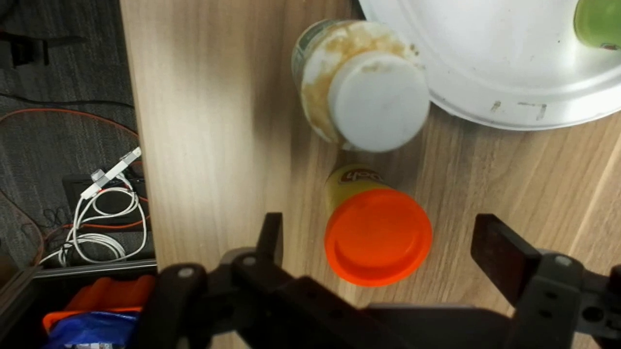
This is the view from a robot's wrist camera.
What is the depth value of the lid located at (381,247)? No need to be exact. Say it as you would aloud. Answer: seventeen centimetres
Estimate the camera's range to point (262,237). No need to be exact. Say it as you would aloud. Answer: thirteen centimetres
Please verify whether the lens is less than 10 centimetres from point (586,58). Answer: no
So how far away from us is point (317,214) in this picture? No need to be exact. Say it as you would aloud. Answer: twenty-two centimetres
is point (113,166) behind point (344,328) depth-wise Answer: yes
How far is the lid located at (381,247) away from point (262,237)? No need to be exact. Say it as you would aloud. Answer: seven centimetres
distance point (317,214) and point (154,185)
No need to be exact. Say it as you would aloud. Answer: ten centimetres
